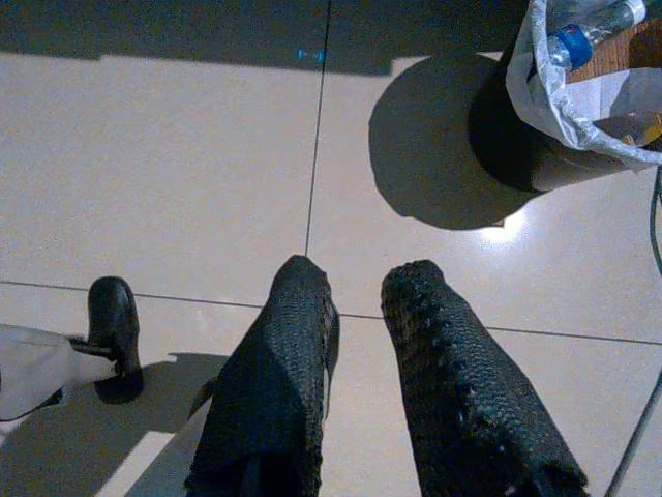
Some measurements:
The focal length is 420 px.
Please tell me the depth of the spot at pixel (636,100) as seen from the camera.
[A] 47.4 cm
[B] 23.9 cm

[A] 47.4 cm

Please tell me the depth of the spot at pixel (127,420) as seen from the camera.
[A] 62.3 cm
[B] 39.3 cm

[A] 62.3 cm

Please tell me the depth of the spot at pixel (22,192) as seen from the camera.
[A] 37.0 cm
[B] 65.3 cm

[B] 65.3 cm

